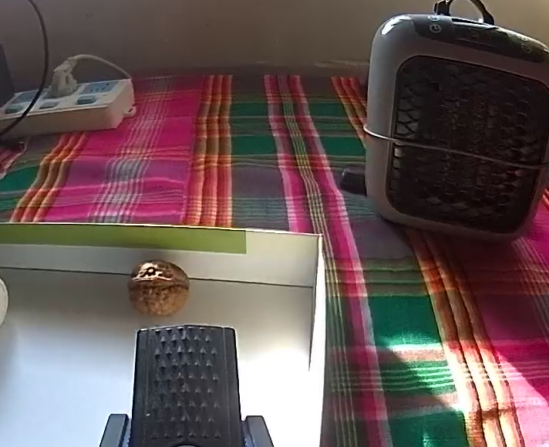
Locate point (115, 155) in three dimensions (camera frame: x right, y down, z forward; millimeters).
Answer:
(-129, -59, 377)

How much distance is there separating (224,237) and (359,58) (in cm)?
41.0

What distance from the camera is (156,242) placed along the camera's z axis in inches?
9.52

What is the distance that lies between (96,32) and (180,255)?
0.419 metres

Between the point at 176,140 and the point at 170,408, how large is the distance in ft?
1.058

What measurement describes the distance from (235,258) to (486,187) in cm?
15.5

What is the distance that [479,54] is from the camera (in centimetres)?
22.9

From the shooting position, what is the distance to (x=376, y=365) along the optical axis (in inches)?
8.48

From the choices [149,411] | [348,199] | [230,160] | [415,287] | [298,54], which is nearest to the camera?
[149,411]

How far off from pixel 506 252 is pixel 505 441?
141 millimetres

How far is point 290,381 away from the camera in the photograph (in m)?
0.203

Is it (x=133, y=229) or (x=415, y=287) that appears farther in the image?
(x=415, y=287)

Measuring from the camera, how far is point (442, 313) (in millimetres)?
243

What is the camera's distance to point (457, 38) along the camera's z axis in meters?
0.231

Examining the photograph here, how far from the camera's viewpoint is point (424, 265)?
275 mm

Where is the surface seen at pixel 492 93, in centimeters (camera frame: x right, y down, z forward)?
(12.2, -7.5, 23.7)

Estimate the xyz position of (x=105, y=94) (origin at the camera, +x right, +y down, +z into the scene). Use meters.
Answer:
(-0.158, -0.130, 0.432)

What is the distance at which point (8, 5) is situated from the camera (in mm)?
495

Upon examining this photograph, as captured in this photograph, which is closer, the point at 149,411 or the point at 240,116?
the point at 149,411

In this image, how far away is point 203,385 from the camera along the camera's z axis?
11.3 cm

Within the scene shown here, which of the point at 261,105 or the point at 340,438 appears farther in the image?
the point at 261,105

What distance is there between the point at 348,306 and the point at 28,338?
6.66 inches

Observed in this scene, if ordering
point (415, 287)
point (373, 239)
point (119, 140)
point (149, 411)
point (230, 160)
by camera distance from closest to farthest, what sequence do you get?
point (149, 411) < point (415, 287) < point (373, 239) < point (230, 160) < point (119, 140)
